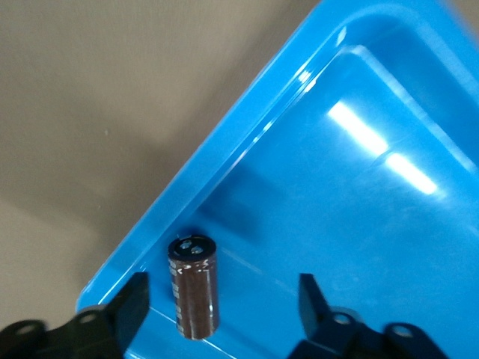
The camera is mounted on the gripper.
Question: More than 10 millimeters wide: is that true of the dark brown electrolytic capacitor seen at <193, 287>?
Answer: yes

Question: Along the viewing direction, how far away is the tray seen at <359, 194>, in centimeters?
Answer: approximately 17.8 centimeters

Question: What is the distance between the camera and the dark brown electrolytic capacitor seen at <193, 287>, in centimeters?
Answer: approximately 16.8 centimeters

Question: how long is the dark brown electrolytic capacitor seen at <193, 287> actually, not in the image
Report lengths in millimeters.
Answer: approximately 67 millimeters

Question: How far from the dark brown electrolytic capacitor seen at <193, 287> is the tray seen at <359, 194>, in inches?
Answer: approximately 4.5 inches

